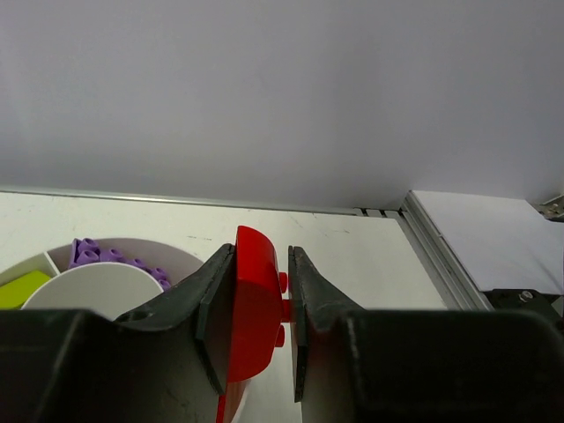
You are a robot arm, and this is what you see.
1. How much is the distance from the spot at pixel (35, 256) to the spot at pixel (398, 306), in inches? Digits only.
12.3
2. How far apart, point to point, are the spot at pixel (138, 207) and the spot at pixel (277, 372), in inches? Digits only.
9.1
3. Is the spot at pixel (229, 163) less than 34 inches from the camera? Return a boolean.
True
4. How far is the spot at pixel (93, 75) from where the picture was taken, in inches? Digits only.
13.8
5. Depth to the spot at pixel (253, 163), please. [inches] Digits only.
17.4
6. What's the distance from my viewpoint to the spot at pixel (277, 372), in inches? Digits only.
10.7
